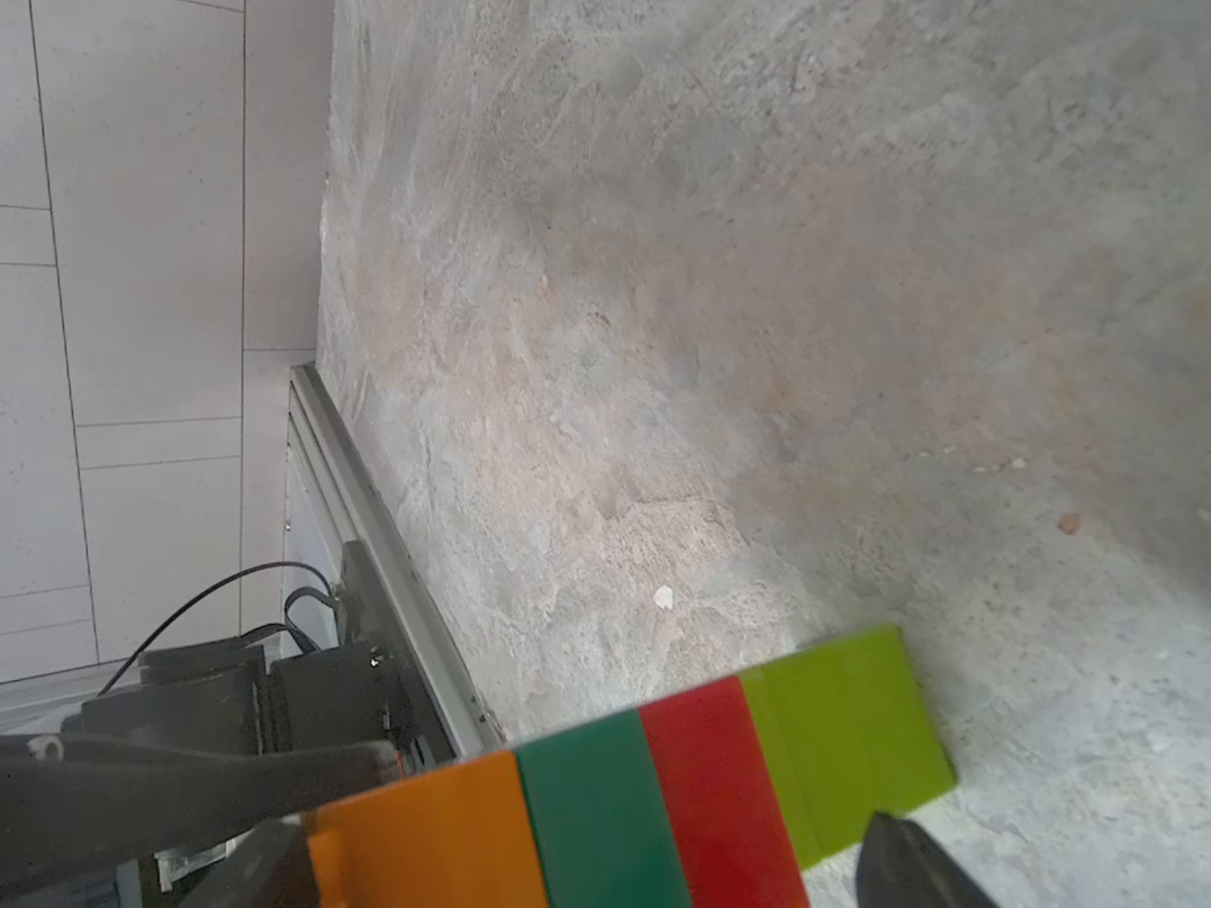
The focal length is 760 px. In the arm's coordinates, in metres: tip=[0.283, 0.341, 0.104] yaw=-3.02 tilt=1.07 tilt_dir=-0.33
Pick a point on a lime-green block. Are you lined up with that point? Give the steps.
Lime-green block: at (856, 755)
Spot straight below the gripper: (1000, 690)
Gap right in the picture ≈ -0.010 m
Gap up in the picture ≈ -0.009 m
Picture right, in the arm's axes = (cos(yaw), sin(yaw)) = (cos(-3.02), sin(-3.02)) = (-0.993, -0.121)
Picture up, in the arm's axes = (-sin(yaw), cos(yaw)) = (0.121, -0.993)
Move = gap right × picture right + gap up × picture up = -0.010 × (-0.993, -0.121) + (-0.009) × (0.121, -0.993) = (0.009, 0.010) m
New position = tip + move = (0.283, 0.341) + (0.009, 0.010) = (0.292, 0.351) m
Distance to move = √(0.009² + 0.010²) = 0.013 m
Lined up (within 0.02 m)? 0.013 < 0.02, so yes
